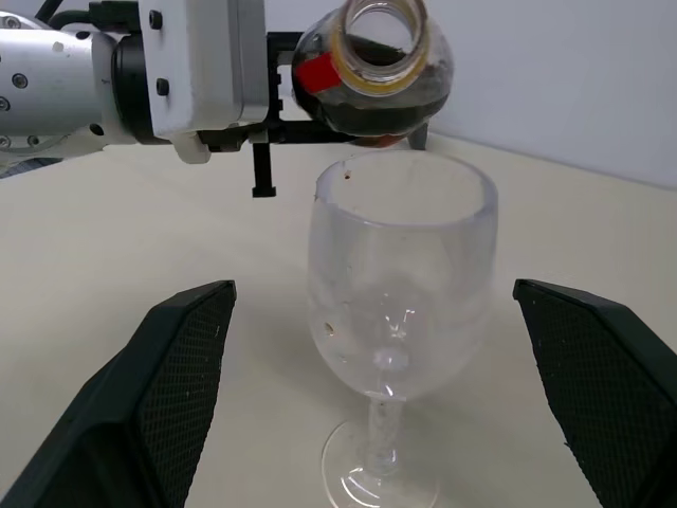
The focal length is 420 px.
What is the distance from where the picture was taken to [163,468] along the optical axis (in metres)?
0.063

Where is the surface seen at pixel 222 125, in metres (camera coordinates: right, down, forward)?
(-0.037, -0.043, 0.138)

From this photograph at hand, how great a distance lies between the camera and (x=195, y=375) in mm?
76

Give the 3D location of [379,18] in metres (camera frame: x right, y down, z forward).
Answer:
(0.015, -0.077, 0.134)

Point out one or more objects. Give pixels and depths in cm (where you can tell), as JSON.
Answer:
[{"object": "dark drink", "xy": [370, 119], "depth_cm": 15.6}, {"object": "wine glass", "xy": [401, 286]}]

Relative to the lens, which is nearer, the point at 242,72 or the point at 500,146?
the point at 242,72

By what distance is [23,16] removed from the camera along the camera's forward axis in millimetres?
176

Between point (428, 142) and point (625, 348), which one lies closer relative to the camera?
point (625, 348)

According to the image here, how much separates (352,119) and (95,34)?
12.0 centimetres

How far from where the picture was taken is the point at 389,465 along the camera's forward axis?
231 millimetres

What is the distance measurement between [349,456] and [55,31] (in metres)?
0.254

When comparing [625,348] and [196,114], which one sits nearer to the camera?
[625,348]

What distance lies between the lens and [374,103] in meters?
0.148

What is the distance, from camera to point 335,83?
14.7 cm

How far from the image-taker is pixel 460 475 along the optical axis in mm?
225

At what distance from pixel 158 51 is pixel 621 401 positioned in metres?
0.151

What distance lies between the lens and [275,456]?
23.6 centimetres

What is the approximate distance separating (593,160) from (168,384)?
1.990 feet
